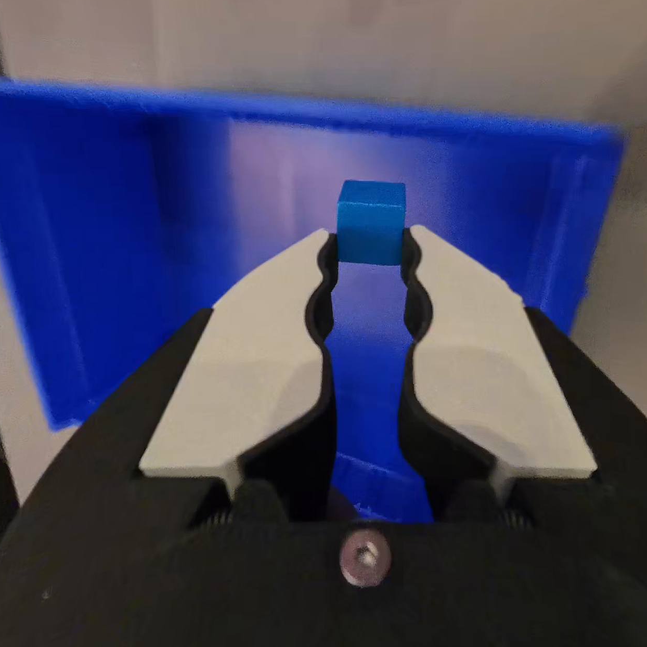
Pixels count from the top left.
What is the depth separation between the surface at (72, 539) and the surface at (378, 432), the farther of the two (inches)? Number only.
8.9
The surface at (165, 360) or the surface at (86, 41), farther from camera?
surface at (86, 41)
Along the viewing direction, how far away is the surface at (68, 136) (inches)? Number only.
9.7
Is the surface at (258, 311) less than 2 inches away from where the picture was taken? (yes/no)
No
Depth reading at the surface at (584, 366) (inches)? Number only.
3.0
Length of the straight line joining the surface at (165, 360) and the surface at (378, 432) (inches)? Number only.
8.8
